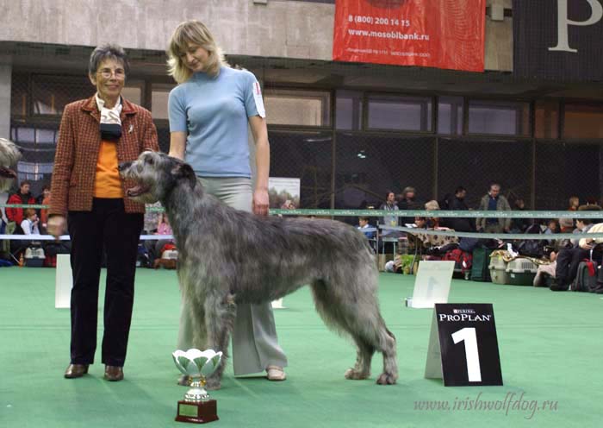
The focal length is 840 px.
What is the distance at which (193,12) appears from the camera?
51.5 ft

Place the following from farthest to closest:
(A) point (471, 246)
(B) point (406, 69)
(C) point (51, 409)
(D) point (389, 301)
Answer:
(B) point (406, 69)
(A) point (471, 246)
(D) point (389, 301)
(C) point (51, 409)

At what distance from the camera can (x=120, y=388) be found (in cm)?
418

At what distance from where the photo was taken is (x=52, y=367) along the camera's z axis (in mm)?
4773

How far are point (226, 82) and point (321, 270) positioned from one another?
1.13 m

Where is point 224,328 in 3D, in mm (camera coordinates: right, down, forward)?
(-378, 560, 4121)

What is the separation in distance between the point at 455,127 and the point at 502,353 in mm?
14723

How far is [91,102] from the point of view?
14.8 feet

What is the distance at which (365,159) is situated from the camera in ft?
62.8

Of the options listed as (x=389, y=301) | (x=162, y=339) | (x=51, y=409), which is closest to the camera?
(x=51, y=409)

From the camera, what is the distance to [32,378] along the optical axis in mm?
4418

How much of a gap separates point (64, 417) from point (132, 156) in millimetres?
1492

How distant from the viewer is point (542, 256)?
13.4 m

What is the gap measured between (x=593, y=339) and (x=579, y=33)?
11721 millimetres

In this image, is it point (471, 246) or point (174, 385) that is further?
point (471, 246)

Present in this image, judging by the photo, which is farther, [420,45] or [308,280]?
[420,45]

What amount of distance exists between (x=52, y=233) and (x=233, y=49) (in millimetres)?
12052

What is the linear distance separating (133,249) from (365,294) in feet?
4.15

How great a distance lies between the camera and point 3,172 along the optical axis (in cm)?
386

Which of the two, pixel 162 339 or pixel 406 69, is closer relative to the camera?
pixel 162 339

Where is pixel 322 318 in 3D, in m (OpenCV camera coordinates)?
(0.12, 0.59, 4.72)

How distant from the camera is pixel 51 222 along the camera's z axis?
4.36 meters

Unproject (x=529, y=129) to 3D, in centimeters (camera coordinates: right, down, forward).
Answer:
(550, -205, 2028)
